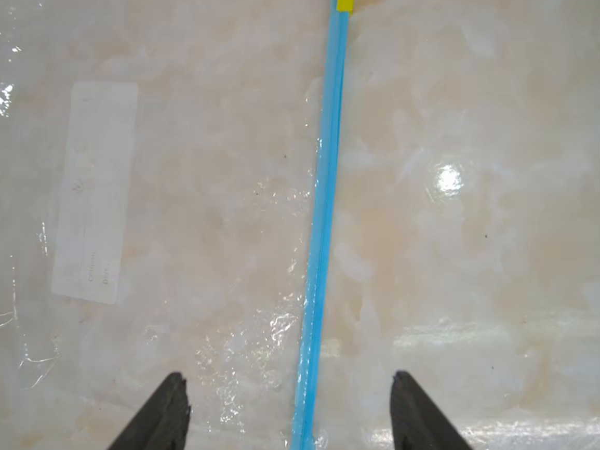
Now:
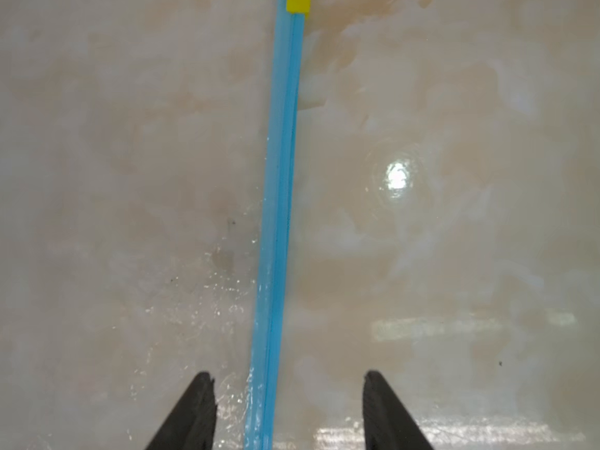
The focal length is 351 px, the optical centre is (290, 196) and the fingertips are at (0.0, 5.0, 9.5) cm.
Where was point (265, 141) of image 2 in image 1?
[311, 99]
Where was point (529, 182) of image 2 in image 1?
[495, 103]
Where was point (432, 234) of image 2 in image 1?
[425, 147]
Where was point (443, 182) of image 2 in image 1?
[430, 110]
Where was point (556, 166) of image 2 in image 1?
[514, 88]
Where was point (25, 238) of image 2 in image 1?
[154, 178]
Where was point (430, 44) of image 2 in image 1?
[412, 17]
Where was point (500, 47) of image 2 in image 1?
[463, 11]
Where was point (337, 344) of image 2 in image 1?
[364, 231]
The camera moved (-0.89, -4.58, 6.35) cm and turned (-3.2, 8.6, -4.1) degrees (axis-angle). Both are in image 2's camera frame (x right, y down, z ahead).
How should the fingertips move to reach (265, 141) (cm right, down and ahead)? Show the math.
Match in image 1: (311, 99)
Lens distortion: small, but non-square pixels can throw off triangulation
Estimated depth ~ 14.0 cm
Right of the camera = (x - centre x) * depth / focal length = (265 - 290) * 14.0 / 351 = -1.0 cm
Down from the camera = (y - centre y) * depth / focal length = (141 - 196) * 14.0 / 351 = -2.2 cm
From the fingertips = (right, down, depth) - fingertips = (-1.0, -2.2, 14.0) - (0.0, 5.0, 9.5) = (-1.0, -7.2, 4.5) cm
If I closed now, would that point be between the fingertips? no
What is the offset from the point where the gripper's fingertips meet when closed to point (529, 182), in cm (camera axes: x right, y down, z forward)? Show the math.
Match in image 1: (495, 103)
Lens distortion: small
Corrected for the turn = (495, 103) rotated by (3.2, -8.6, 4.1) degrees = (438, 102)
Disparity in x = 438 - 529 = -91 px
Pixels from centre = 438 - 290 = 148 px
Depth = (focal length * move right - pixels from centre * move ahead) / disparity = (351 * (-0.89) - 148 * 6.35) / (-91) = (-312.39 - 939.8) / (-91) = -1252.19 / (-91) = 13.8 cm
Right of the camera = (x - centre x) * depth / focal length = (529 - 290) * 13.8 / 351 = 9.4 cm
Down from the camera = (y - centre y) * depth / focal length = (182 - 196) * 13.8 / 351 = -0.6 cm
From the fingertips = (right, down, depth) - fingertips = (9.4, -0.6, 13.8) - (0.0, 5.0, 9.5) = (9.4, -5.6, 4.3) cm
If I closed now, would that point be between the fingertips? no
